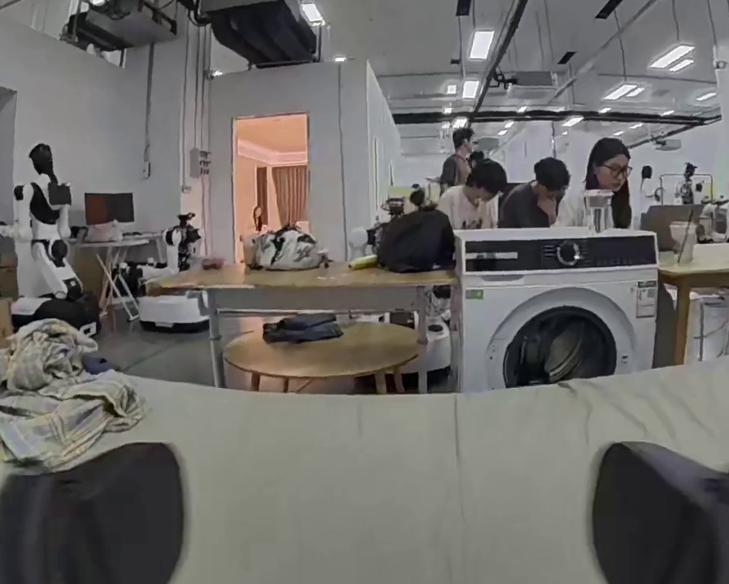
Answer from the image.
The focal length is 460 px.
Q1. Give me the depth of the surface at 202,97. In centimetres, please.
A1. I'd say 590.4 centimetres.

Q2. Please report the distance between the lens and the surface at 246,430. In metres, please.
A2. Roughly 0.735 metres from the viewpoint.

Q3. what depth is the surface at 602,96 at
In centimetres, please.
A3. That's 734.1 centimetres.

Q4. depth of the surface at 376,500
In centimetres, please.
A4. Depth: 53.4 centimetres.

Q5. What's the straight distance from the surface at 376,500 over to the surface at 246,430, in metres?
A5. Straight line: 0.290 metres.

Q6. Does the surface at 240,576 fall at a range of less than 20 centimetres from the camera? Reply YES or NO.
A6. NO.

